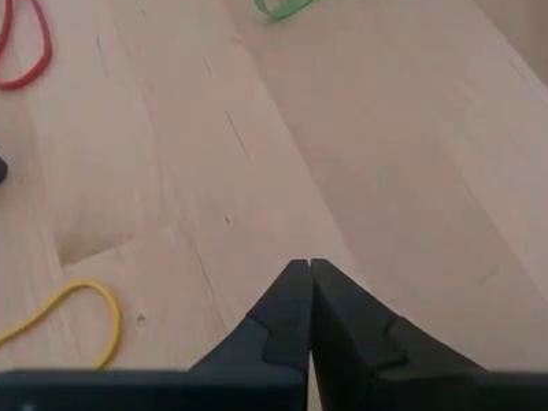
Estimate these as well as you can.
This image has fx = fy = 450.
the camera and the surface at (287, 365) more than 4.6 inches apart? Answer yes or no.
No.
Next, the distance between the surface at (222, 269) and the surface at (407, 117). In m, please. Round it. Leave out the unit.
0.09
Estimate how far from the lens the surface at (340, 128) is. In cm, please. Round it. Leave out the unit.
16
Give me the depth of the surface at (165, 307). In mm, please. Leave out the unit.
141
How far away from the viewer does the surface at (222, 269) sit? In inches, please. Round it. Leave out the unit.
6
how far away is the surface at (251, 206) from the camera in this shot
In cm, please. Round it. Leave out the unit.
15
